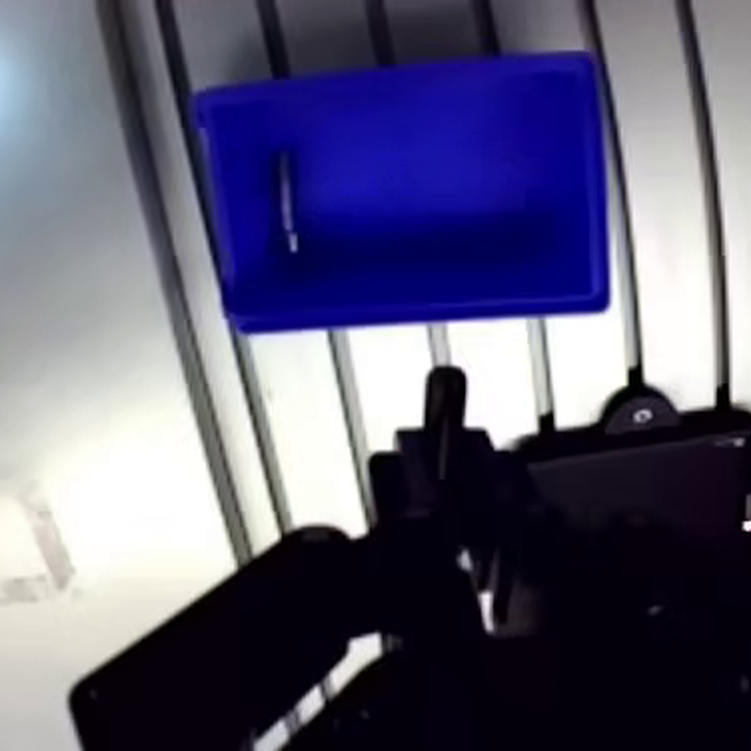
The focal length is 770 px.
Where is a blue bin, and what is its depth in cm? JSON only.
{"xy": [406, 178], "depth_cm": 35.1}
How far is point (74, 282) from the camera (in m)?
0.384
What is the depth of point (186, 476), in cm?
41.2
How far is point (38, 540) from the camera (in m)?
0.444
